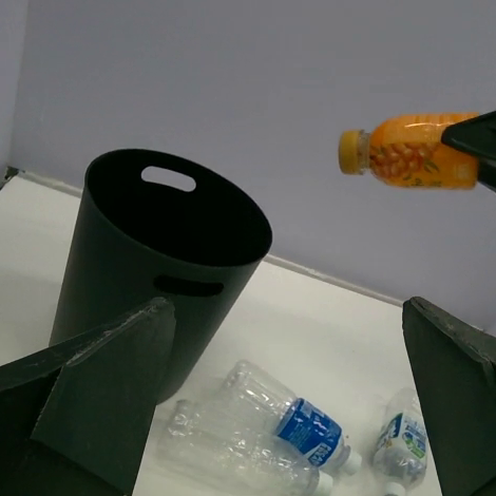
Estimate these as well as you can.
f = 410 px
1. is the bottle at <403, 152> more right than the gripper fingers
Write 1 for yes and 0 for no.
1
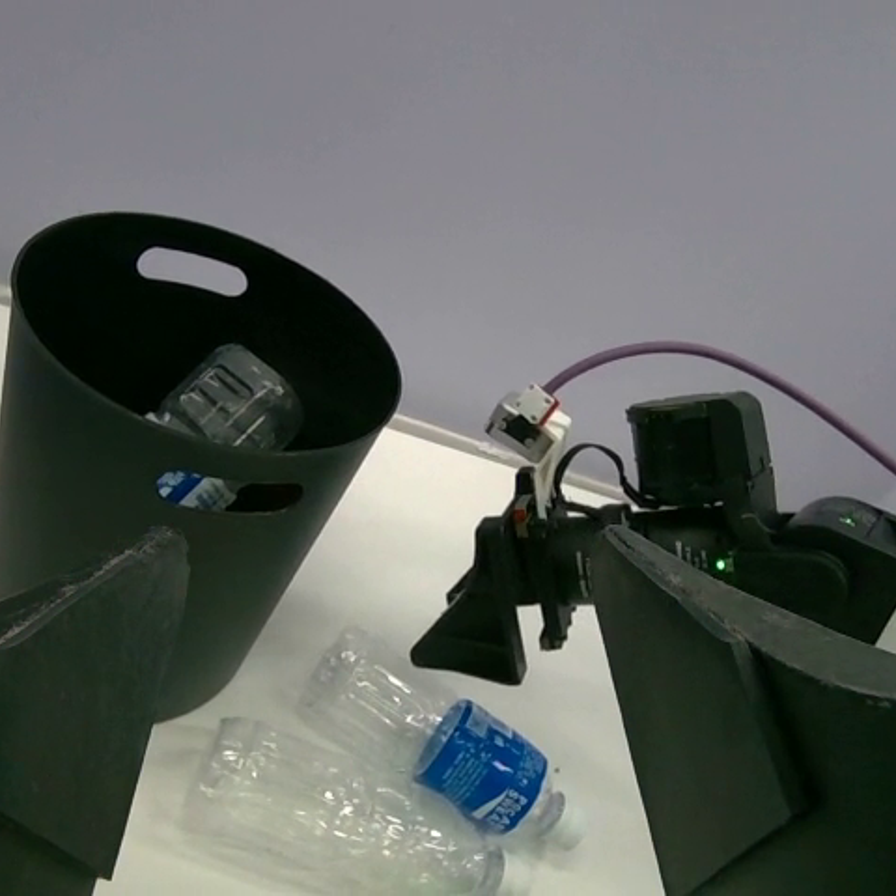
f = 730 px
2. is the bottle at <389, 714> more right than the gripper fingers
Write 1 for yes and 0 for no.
0
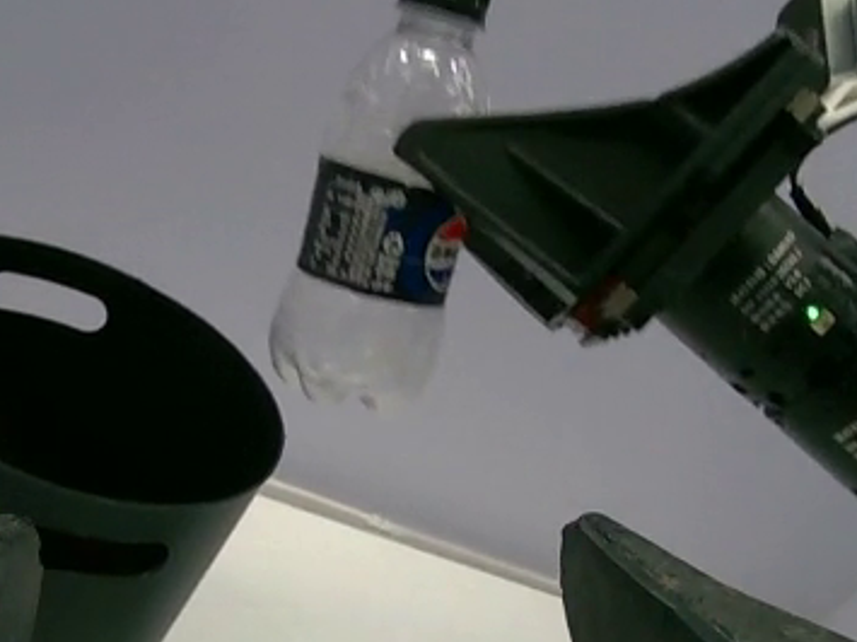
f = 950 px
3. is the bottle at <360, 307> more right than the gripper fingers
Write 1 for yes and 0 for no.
1
